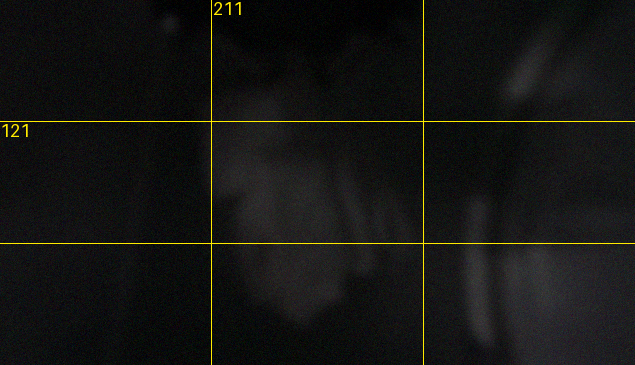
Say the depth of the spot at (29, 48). About 243 millimetres.
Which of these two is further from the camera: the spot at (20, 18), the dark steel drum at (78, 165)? The dark steel drum at (78, 165).
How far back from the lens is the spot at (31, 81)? About 253 millimetres.
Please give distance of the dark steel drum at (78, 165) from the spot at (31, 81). About 74 millimetres.
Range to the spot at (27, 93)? About 256 millimetres.
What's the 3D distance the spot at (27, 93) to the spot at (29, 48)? About 36 millimetres.
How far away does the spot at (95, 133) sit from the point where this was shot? About 284 millimetres.
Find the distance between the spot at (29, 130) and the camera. About 268 millimetres.
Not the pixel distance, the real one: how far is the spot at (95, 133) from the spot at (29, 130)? About 46 millimetres.
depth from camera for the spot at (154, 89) About 283 millimetres.
